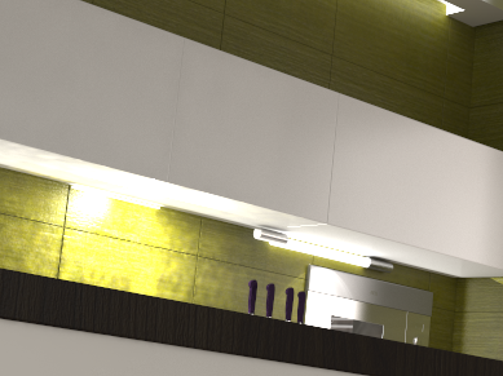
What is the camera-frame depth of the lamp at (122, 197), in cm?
355.4
